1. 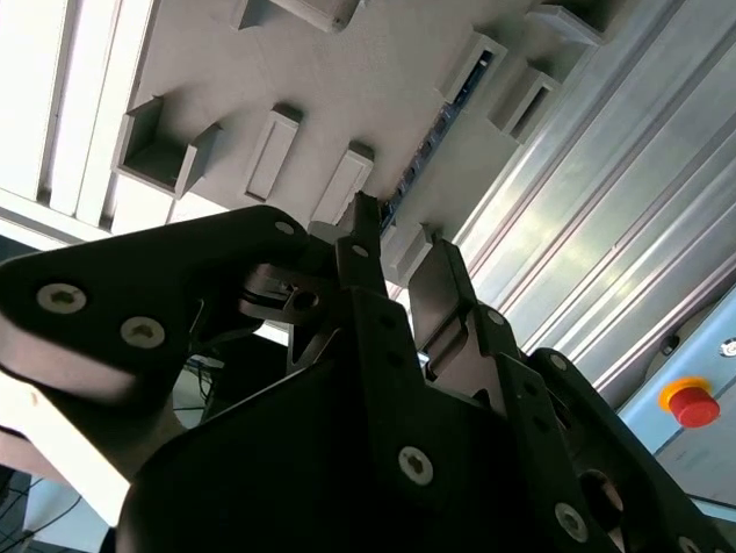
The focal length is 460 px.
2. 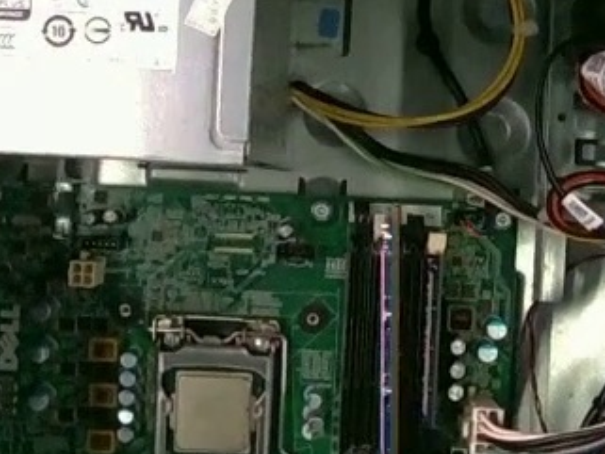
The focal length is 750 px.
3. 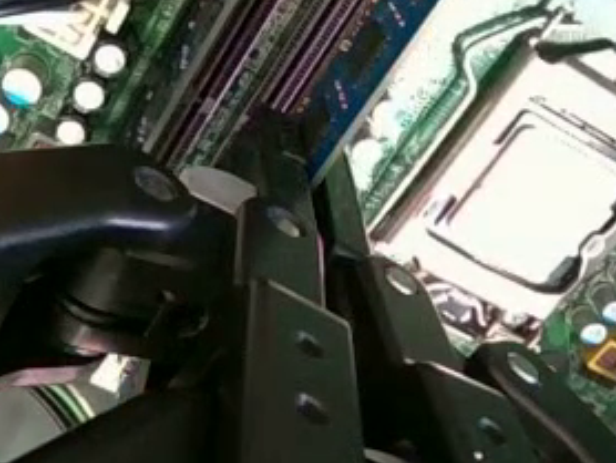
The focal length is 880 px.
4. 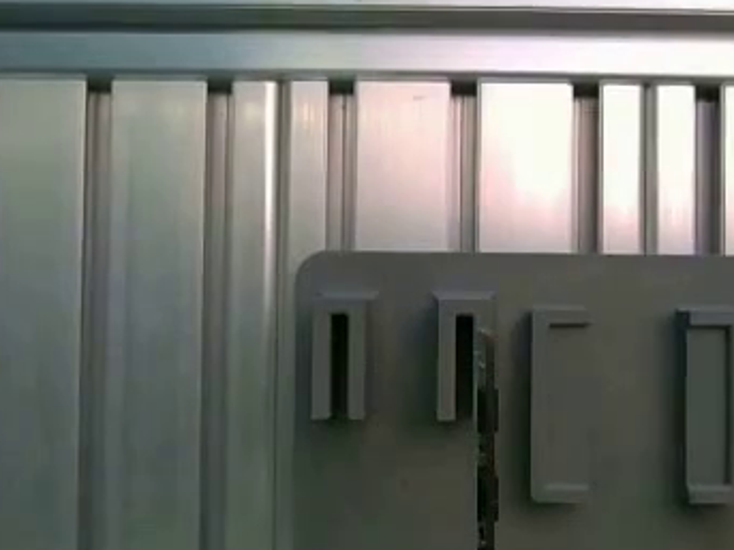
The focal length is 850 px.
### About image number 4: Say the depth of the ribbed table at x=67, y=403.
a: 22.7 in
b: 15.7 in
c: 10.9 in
c

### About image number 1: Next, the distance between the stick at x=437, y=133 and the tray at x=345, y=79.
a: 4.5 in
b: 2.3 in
b

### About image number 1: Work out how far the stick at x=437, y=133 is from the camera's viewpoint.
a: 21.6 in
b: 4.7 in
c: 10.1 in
c

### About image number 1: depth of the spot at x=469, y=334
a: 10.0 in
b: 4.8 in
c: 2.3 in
b

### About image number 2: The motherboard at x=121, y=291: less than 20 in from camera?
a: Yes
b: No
a

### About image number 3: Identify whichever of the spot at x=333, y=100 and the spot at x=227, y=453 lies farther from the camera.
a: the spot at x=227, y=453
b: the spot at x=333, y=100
b

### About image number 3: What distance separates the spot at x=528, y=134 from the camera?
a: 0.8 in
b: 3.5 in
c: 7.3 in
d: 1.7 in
c

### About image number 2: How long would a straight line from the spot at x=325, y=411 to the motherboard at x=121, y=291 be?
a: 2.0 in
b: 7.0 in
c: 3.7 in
c

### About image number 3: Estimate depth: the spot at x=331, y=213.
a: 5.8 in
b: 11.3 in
a

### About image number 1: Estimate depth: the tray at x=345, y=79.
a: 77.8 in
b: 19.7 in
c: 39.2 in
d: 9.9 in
d

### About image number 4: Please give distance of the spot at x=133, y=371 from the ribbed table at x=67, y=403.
0.9 in

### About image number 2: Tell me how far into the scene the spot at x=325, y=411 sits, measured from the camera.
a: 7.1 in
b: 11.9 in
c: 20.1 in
b

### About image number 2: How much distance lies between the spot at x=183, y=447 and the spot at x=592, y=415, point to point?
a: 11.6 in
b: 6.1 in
b

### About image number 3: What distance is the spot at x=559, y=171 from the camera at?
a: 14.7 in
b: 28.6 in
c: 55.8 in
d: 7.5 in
d

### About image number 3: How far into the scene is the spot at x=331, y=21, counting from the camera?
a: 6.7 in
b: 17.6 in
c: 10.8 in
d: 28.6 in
a

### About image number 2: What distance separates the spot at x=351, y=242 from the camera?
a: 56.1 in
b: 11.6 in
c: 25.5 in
b

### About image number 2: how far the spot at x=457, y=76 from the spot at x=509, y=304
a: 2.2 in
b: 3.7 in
b

